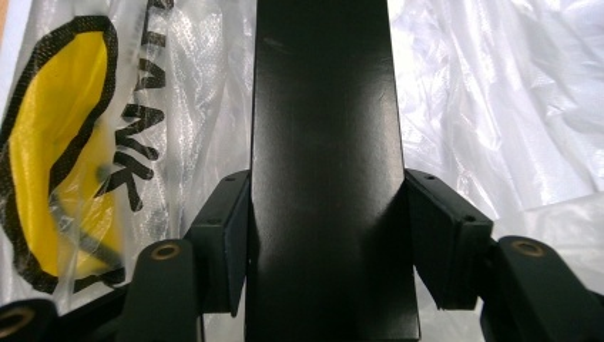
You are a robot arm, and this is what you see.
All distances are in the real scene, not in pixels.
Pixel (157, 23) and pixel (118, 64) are 1.1in apart.
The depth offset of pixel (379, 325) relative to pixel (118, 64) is -2.3in.
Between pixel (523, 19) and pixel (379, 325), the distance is 7.9in.
